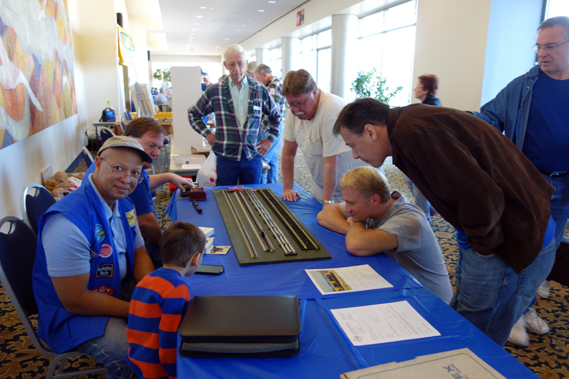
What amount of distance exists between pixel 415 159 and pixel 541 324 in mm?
1792

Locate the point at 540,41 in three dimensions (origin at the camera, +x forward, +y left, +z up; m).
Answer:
(1.99, -1.36, 0.79)

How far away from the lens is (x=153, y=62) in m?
34.5

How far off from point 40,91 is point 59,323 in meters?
2.99

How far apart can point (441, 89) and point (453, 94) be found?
29 centimetres

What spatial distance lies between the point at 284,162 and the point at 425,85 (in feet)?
6.40

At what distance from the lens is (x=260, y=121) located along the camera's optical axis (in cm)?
325

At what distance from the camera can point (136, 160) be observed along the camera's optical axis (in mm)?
1455

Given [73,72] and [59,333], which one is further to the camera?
[73,72]

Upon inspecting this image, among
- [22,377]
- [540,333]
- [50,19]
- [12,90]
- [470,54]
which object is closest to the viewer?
[22,377]

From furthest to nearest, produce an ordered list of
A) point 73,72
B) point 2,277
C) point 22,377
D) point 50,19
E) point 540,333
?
1. point 73,72
2. point 50,19
3. point 540,333
4. point 22,377
5. point 2,277

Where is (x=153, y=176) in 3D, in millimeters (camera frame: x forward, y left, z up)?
(2613, 907, 90)

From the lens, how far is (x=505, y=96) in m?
2.23

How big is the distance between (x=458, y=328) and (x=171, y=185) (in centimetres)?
312

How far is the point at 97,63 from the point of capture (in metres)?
8.38

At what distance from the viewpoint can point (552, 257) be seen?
4.50 feet

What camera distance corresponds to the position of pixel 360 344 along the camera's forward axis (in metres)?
1.04

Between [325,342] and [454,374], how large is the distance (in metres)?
0.34

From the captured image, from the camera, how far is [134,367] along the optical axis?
1271mm

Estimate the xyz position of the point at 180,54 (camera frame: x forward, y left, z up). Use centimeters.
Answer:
(3166, 875, 1141)

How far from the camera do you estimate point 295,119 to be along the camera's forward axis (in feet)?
8.75

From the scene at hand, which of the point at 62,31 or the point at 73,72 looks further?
the point at 73,72
